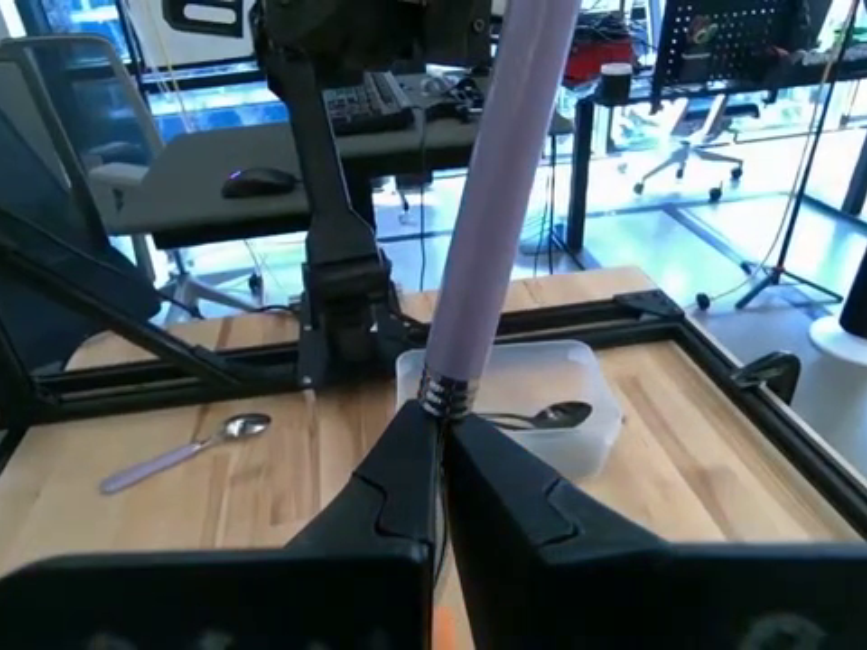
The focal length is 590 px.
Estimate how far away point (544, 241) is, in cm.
282.4
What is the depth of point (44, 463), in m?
0.579
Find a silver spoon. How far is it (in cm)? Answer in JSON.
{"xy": [244, 425], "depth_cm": 60.1}
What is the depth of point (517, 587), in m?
0.063
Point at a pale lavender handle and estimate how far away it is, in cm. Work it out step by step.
Position in the image: (517, 156)
Opposite edges: (468, 178), (529, 193)
Size in pixels = √((529 − 468)² + (193 − 178)²) = 63 px
Physical size ≈ 1.0 cm
Distance = focal length × physical size / size in pixels = 590 × 1.0 / 63 = 9.4 cm
